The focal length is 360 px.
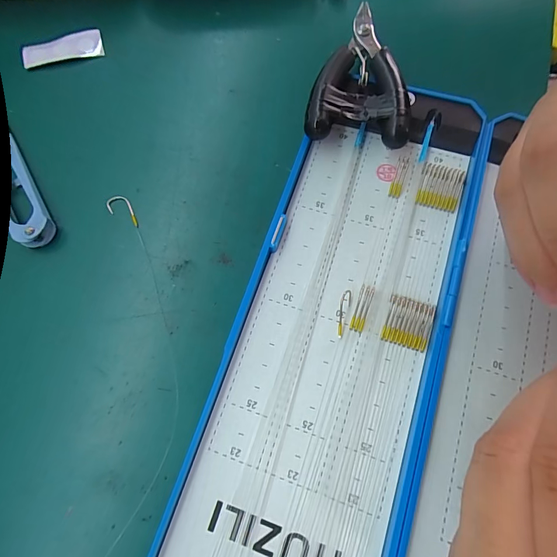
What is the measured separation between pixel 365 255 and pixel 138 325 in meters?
0.115

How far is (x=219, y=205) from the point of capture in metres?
0.191

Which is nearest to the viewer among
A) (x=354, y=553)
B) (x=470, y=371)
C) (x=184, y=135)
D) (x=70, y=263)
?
(x=354, y=553)

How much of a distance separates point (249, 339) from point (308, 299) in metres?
0.033

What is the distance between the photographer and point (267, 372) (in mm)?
161

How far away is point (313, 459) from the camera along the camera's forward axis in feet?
0.490

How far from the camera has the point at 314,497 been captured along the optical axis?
0.476ft

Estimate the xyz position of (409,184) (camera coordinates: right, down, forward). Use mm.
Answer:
(68, -49, 186)

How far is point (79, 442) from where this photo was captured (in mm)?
157

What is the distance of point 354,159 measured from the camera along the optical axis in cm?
19.2

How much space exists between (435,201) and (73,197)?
0.611 feet

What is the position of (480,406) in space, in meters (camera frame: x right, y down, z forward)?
(0.087, 0.055, 0.155)

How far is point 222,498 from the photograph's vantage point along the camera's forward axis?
147mm

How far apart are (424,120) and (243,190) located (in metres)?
0.103

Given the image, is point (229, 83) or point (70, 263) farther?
point (229, 83)

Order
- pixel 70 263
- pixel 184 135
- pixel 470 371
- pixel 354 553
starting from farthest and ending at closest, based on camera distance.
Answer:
pixel 184 135, pixel 70 263, pixel 470 371, pixel 354 553

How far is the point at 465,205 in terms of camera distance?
0.582ft

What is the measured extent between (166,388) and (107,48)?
20.7cm

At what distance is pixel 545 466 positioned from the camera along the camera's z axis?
7.6 centimetres

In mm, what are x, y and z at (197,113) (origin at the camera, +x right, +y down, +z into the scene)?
(-47, -95, 207)

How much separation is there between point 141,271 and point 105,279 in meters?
0.018

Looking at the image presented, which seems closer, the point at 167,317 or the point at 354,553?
the point at 354,553

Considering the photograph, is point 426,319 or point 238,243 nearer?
point 426,319
